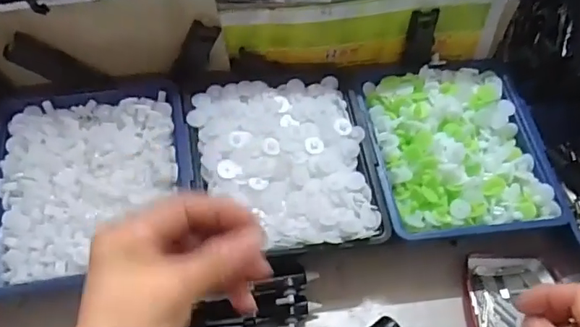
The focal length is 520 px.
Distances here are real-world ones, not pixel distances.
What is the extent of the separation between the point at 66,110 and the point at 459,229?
0.326m

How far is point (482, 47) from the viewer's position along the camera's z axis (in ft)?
1.519

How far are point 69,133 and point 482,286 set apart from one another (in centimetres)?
35.2

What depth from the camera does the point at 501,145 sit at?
0.442m

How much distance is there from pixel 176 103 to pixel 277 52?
0.098 metres

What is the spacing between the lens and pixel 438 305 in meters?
0.405

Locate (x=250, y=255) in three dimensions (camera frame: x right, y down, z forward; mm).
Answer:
(-20, 48, 268)

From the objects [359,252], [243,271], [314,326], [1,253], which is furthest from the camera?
[359,252]

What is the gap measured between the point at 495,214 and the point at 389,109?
0.398 ft

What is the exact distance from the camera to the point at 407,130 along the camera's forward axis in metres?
0.431

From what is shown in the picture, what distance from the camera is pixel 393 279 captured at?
433 millimetres

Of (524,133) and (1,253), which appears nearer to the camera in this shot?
(1,253)

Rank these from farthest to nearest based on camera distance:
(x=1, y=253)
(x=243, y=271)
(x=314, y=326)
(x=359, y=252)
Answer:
(x=359, y=252) → (x=314, y=326) → (x=1, y=253) → (x=243, y=271)

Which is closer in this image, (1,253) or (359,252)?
(1,253)

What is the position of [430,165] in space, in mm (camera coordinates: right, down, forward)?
(112, 1, 410)

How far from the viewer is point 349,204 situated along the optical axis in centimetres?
39.2

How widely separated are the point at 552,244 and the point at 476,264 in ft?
0.226

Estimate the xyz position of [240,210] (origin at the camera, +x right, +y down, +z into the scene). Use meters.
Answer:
(-0.026, 0.025, 0.267)

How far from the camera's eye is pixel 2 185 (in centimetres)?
37.7

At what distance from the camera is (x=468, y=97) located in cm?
44.3

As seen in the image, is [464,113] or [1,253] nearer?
[1,253]

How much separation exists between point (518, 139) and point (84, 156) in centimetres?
36.1

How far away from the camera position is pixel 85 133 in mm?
403
